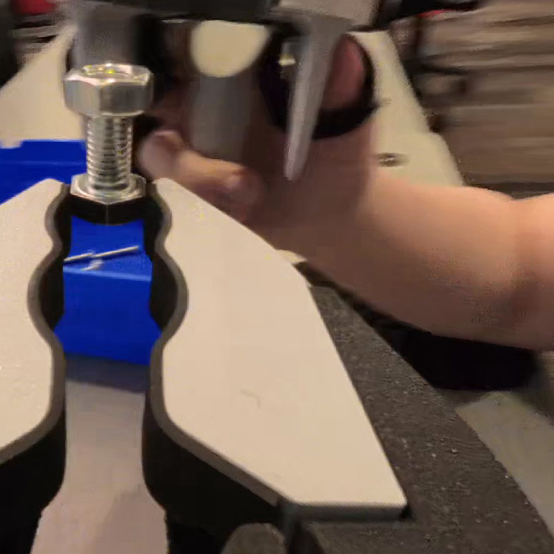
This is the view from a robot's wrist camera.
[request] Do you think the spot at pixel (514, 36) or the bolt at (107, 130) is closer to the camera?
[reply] the bolt at (107, 130)
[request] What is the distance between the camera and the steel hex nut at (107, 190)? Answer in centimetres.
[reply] 11.8 cm
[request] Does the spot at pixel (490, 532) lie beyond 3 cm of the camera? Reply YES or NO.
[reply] YES
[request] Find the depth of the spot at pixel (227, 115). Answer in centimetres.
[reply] 21.4 cm
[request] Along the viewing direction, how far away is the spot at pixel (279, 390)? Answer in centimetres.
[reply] 8.1 cm
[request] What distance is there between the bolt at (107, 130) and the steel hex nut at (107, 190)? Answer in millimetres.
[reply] 14 mm
